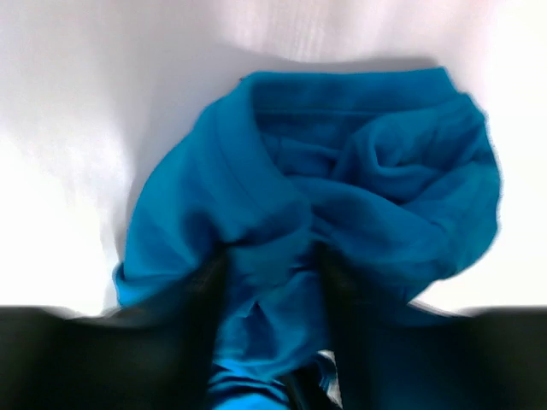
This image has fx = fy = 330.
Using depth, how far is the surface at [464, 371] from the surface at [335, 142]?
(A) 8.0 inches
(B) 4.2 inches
(B)
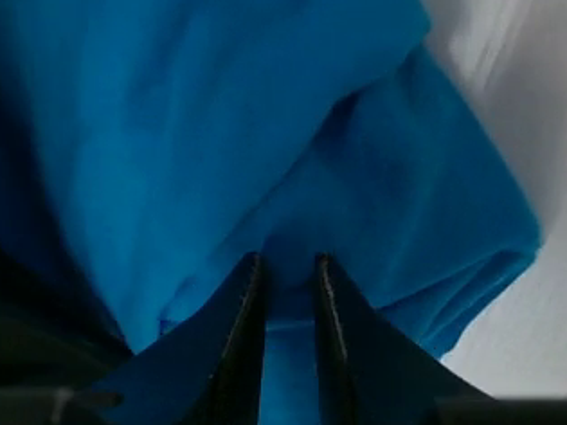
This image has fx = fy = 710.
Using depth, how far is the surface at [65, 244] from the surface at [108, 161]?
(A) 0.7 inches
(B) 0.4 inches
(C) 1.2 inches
(C)
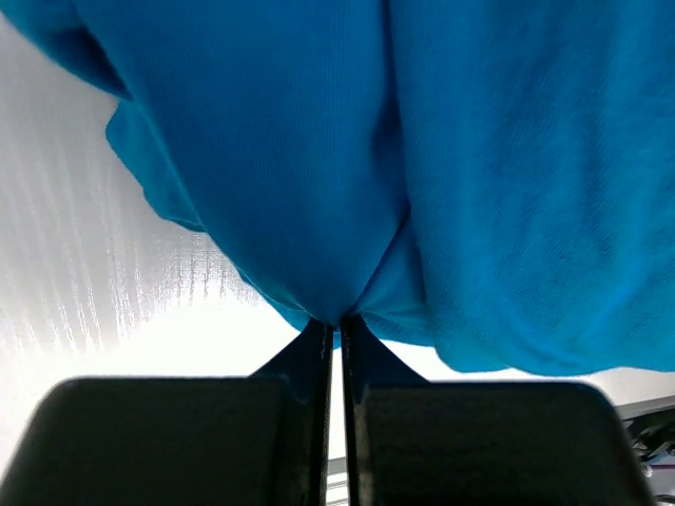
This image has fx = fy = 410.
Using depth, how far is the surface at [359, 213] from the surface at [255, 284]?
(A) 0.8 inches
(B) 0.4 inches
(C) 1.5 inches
(C)
